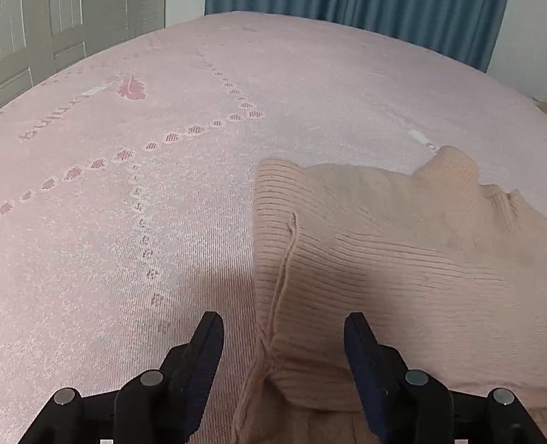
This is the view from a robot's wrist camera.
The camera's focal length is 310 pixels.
pixel (x=216, y=326) observed depth (centimeters) ... 10.8
less depth (pixel (x=349, y=126) vs pixel (x=431, y=162)) ... pixel (x=431, y=162)
Euclidean pixel (x=52, y=164)–pixel (x=541, y=318) (centimeters) ... 41.2
shallower of pixel (x=541, y=318) and pixel (x=222, y=76) ... pixel (x=541, y=318)
pixel (x=486, y=20) camera range (centimeters) ... 129.9
pixel (x=216, y=326) ↔ pixel (x=222, y=76) distance (centimeters) ... 39.4
measured distance pixel (x=486, y=20) to pixel (x=349, y=126) (centimeters) ... 202.5
